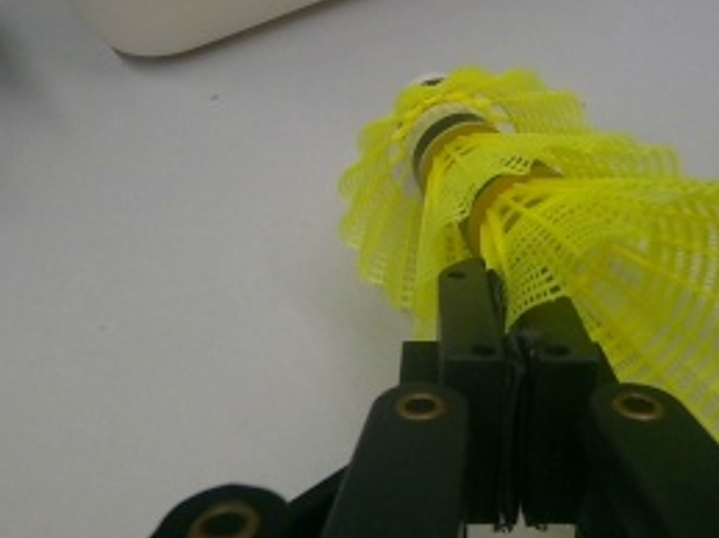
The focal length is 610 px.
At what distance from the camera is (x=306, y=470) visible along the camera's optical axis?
0.137 m

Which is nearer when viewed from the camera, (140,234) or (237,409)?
(237,409)

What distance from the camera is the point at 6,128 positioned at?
25.1cm

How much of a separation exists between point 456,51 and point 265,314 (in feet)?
0.457

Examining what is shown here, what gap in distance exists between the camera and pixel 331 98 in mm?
231

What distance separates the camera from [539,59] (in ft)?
0.748

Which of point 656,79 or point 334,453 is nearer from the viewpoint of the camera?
point 334,453

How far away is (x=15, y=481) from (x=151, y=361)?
3.8cm

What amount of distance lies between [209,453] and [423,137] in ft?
0.296

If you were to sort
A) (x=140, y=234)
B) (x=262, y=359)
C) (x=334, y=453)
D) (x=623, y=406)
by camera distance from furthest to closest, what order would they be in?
(x=140, y=234) > (x=262, y=359) > (x=334, y=453) > (x=623, y=406)

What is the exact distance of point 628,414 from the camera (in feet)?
0.217

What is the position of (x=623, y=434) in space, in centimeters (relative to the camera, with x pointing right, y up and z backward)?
(2.9, -1.8, -6.3)

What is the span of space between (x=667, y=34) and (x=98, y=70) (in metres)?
0.236

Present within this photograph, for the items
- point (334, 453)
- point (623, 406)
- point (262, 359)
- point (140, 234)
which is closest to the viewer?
point (623, 406)

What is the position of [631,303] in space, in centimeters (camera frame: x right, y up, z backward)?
(6.3, -0.8, -13.2)

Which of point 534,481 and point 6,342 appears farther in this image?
point 6,342

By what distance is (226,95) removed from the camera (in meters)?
0.244

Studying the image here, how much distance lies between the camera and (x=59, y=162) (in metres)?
0.231

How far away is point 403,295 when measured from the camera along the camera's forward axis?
15.0 centimetres

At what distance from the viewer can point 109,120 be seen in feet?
0.801

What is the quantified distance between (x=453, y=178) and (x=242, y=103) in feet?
0.443

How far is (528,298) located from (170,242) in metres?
0.130

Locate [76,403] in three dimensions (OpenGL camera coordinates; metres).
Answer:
(-0.069, -0.034, -0.161)
